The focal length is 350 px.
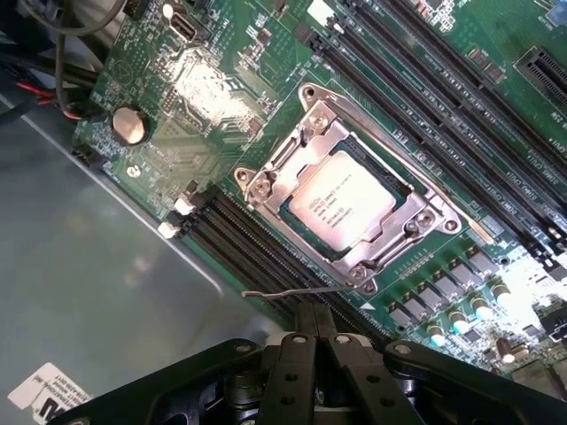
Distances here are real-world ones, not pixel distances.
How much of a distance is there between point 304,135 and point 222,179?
0.054 m

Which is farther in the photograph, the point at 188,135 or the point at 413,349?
the point at 188,135

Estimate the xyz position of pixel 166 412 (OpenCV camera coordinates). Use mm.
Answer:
(-27, 45, 80)

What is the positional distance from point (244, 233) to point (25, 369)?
11.4 cm

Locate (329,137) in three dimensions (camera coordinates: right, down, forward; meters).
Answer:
(0.021, -0.037, 0.162)

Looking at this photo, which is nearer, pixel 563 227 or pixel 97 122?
pixel 563 227

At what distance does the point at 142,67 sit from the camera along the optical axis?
0.182m

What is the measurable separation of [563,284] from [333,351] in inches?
5.38

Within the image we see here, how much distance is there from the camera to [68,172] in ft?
0.657

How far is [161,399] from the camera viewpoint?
0.259 ft

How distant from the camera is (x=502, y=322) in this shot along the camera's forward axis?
183 mm

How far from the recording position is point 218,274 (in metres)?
0.218

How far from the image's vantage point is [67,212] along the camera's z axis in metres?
0.182

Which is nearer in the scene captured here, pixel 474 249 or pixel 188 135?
pixel 474 249

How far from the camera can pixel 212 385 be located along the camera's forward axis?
0.092m

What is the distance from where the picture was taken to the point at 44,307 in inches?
5.65

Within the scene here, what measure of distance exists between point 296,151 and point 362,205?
4.2 centimetres
